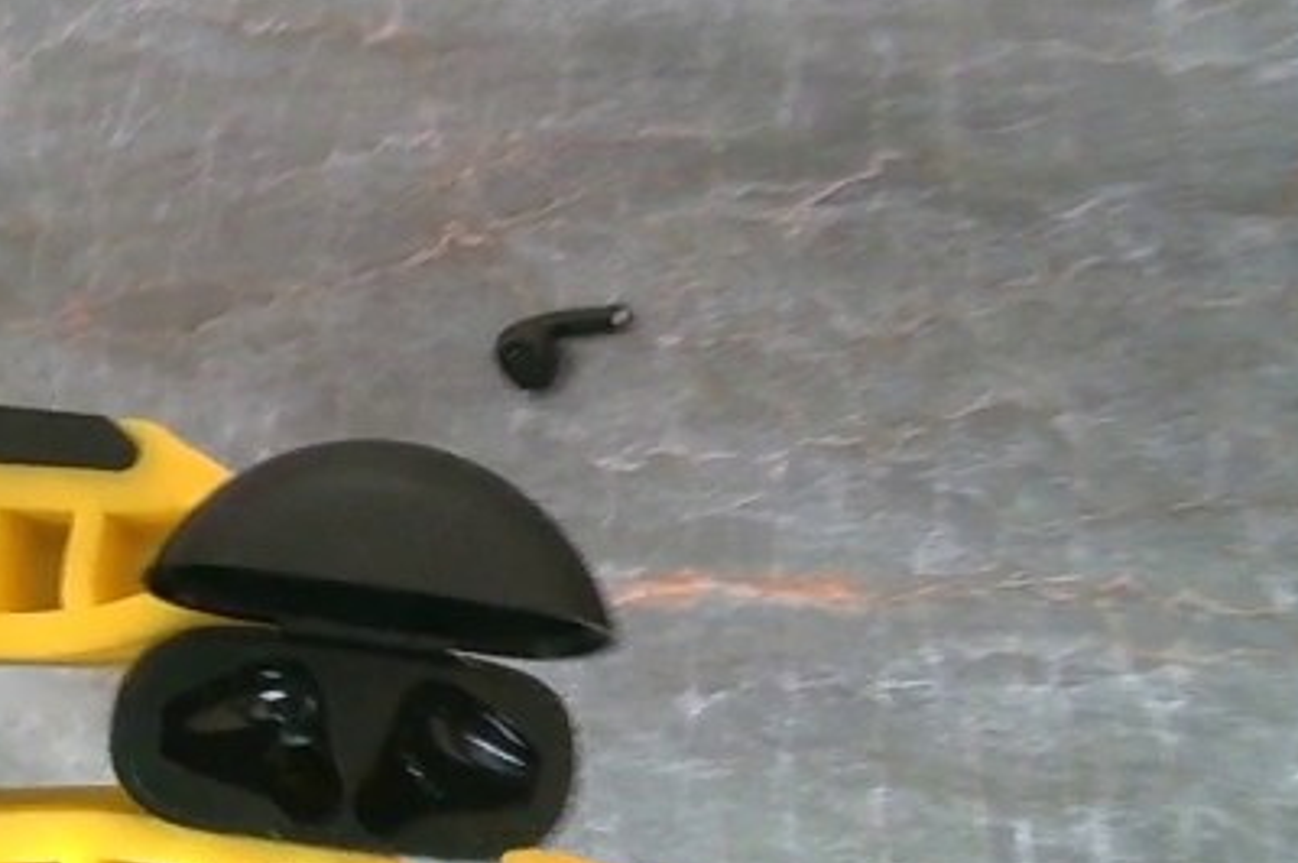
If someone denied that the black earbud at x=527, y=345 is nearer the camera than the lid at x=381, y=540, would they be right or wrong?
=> Right
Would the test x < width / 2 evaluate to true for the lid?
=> Yes
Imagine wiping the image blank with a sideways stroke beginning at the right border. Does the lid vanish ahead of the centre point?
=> No
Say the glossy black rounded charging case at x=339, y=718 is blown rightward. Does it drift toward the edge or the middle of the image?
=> The middle
